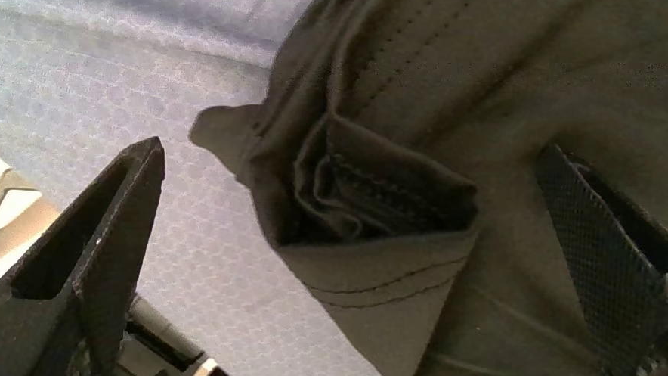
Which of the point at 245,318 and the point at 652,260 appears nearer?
the point at 652,260

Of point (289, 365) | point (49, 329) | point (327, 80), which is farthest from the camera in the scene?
point (289, 365)

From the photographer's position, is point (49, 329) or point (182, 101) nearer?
point (49, 329)

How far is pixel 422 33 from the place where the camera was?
0.110 metres

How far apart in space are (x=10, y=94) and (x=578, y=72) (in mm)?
190

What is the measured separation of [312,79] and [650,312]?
8.0cm

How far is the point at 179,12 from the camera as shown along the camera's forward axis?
0.148 m

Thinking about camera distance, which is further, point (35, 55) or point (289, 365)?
point (289, 365)

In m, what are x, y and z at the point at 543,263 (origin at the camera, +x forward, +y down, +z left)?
(0.136, 0.020, -0.057)

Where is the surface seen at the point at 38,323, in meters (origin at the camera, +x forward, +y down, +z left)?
(0.065, 0.019, 0.041)

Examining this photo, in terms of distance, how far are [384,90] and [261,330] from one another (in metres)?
0.137

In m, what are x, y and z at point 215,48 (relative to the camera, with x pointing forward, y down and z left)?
(0.147, -0.043, 0.037)

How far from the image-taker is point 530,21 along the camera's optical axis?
108 millimetres

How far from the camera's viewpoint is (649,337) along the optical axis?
0.079 m

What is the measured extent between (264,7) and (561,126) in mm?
90

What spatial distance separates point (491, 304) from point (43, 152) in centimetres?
17.4

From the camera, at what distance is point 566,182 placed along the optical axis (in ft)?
0.346

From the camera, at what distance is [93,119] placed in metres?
0.173

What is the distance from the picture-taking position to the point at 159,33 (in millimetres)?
148

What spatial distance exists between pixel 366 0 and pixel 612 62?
6.3 centimetres

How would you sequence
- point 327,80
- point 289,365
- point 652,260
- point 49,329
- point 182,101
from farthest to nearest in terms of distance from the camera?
point 289,365, point 182,101, point 327,80, point 652,260, point 49,329

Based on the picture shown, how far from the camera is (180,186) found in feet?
0.596

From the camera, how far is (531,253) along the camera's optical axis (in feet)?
0.447
